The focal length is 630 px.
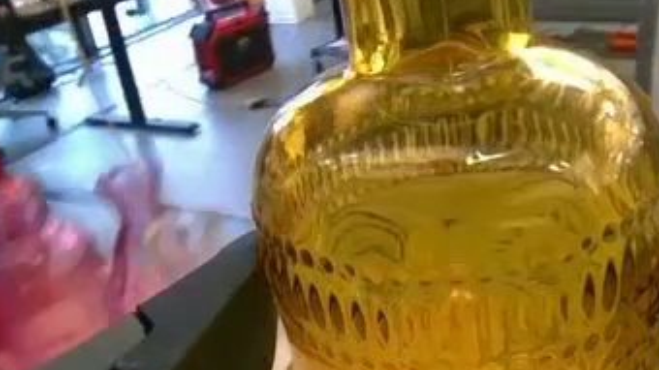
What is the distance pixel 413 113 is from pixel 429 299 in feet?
0.072

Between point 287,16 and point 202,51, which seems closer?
point 202,51

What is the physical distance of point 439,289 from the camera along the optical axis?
7.3cm

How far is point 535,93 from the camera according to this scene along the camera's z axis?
0.074 metres

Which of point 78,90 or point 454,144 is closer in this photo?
point 454,144

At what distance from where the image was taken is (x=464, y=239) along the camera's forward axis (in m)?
0.071

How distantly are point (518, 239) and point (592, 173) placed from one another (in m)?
0.012

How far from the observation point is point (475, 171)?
7.2 cm

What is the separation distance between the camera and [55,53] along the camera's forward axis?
3.935 meters

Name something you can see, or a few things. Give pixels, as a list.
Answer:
- yellow ribbed glass vase (468,246)

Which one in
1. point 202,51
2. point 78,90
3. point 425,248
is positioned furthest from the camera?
point 78,90

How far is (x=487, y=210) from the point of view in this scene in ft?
0.232

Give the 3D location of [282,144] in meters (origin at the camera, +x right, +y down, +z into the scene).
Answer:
(-0.006, -0.005, 0.084)

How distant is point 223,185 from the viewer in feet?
9.110

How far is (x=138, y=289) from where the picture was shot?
1.253ft

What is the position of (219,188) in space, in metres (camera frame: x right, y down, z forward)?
(-0.453, 0.013, 2.748)

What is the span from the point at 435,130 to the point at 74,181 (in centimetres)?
316.2
